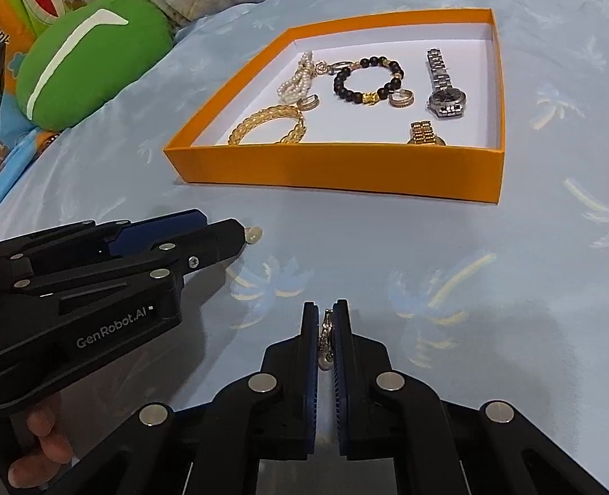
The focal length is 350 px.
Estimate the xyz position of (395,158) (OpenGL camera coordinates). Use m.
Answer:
(0.040, 0.040, -0.150)

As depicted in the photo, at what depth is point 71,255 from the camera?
0.460 feet

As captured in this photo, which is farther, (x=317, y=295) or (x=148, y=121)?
(x=148, y=121)

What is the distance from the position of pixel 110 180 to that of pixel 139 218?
104 millimetres

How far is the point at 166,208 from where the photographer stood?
232 millimetres

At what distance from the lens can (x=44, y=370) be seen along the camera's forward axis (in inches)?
2.85

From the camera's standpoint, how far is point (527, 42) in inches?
8.60

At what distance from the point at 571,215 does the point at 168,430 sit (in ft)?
0.561

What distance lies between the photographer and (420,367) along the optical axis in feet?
0.379

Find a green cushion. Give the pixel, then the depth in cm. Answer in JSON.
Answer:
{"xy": [93, 57], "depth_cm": 49.8}

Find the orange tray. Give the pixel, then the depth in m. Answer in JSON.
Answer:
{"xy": [336, 170], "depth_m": 0.172}

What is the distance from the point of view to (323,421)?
115 mm

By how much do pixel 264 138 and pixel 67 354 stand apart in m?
0.200

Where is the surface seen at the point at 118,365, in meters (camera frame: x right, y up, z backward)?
(-0.100, -0.064, -0.161)

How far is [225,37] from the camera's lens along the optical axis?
432 millimetres

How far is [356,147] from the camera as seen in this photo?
0.154m

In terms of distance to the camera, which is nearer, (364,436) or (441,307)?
(364,436)

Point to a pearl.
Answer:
[326,340]

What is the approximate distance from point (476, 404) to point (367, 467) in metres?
0.042

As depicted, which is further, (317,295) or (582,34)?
(582,34)
